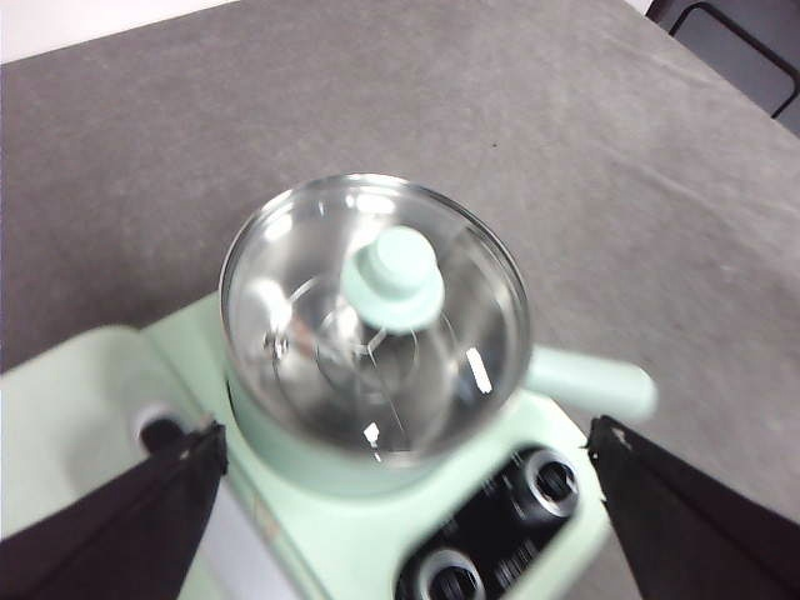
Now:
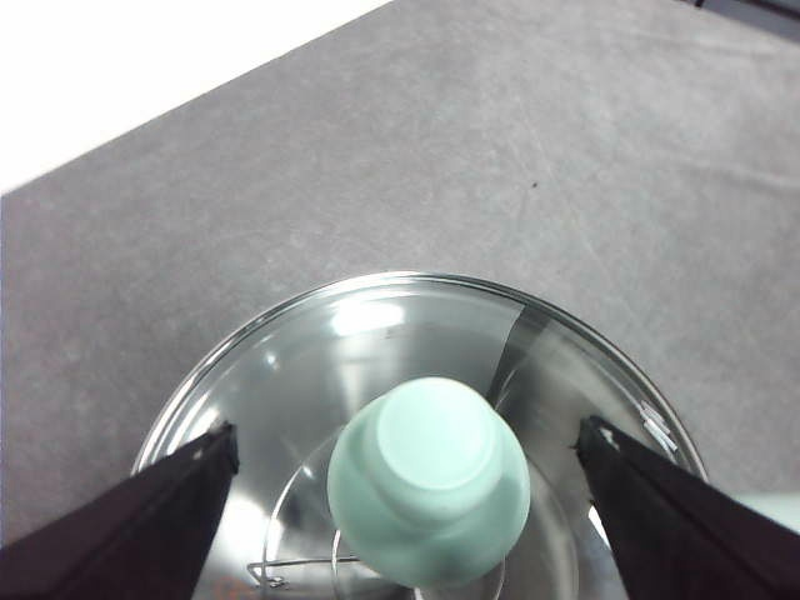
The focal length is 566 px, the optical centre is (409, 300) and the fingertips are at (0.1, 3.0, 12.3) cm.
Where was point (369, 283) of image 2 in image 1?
[376, 180]
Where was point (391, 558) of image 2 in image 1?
[368, 310]
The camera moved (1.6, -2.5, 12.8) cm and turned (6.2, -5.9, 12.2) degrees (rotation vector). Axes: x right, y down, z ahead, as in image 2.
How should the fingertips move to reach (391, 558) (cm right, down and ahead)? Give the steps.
In image 1: (368, 310)
Lens distortion: small
Corrected for the turn = (368, 310) rotated by (-6.2, 5.9, -12.2) degrees = (435, 373)
Parallax in y = 373 − 558 = -185 px
Pixels from centre = 373 − 300 = 73 px
Depth = (focal length × move down − pixels from centre × move ahead) / parallax = (566 × (-2.5) − 73 × 12.8) / (-185) = (-1415 − 934.4) / (-185) = -2349.4 / (-185) = 12.7 cm
Right of the camera = (x − centre x) × depth / focal length = (391 − 409) × 12.7 / 566 = -0.4 cm
Down from the camera = (y − centre y) × depth / focal length = (558 − 300) × 12.7 / 566 = 5.8 cm
From the fingertips = (right, down, depth) − fingertips = (-0.4, 5.8, 12.7) − (0.1, 3.0, 12.3) = (-0.5, 2.8, 0.4) cm
If I closed now, would that point be between the fingertips? no
